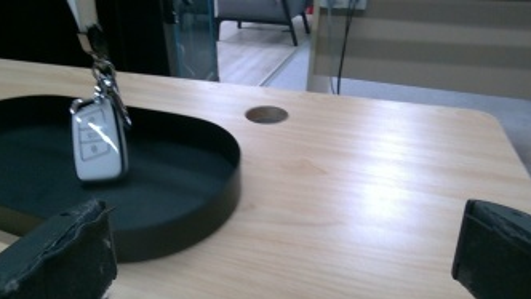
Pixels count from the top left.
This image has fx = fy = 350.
- How long is the fob at (99,144) at its longest point (mm)?
= 66
- teleop here, will the fob at (99,144) fit between the pads at 60 millimeters open? Write 1 for yes and 0 for no.
= 1
- What's the camera depth reading for the fob at (99,144) (mm)?
= 276
